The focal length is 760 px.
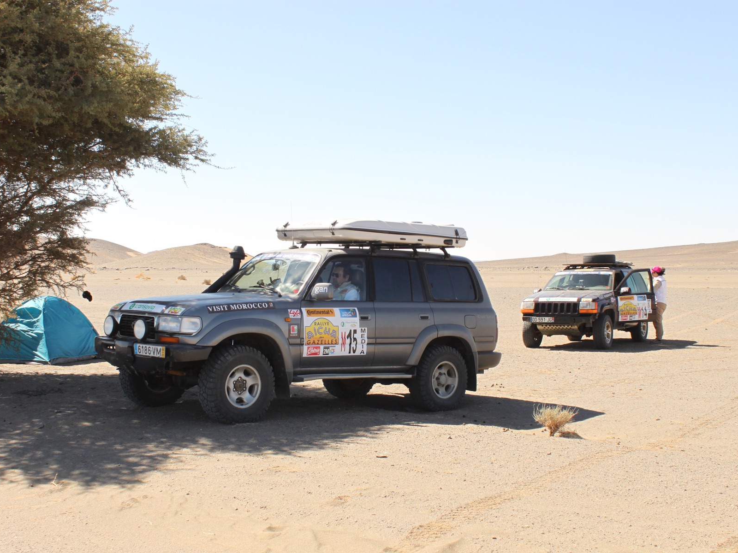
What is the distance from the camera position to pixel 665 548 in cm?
493

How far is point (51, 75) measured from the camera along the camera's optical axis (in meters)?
9.46

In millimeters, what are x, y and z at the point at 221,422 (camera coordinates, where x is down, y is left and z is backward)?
(1566, 1581, -8110)

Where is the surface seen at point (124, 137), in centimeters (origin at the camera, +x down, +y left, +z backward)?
(-201, 354, -1091)

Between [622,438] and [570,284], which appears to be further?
[570,284]

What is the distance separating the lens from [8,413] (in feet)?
28.6

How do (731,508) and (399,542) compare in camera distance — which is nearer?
(399,542)

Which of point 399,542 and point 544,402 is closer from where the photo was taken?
point 399,542

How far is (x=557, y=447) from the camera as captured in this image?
7.69 meters

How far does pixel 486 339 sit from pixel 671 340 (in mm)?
12075

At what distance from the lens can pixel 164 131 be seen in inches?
452

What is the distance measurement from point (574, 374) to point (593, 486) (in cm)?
772

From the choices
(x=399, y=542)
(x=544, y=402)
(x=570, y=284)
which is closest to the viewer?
(x=399, y=542)

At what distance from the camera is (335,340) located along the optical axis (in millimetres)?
8905

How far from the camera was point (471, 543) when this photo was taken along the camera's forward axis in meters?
4.93

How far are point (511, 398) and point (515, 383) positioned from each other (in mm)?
1586

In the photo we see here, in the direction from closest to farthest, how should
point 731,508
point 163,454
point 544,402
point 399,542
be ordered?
1. point 399,542
2. point 731,508
3. point 163,454
4. point 544,402

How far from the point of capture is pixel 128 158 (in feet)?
36.3

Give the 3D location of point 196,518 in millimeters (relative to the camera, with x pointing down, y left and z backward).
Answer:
(1705, 1212, -5313)

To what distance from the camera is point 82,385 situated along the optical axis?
10928mm

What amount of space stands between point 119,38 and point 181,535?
804 centimetres

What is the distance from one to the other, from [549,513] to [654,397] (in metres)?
6.27

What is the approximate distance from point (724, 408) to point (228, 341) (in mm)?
6531
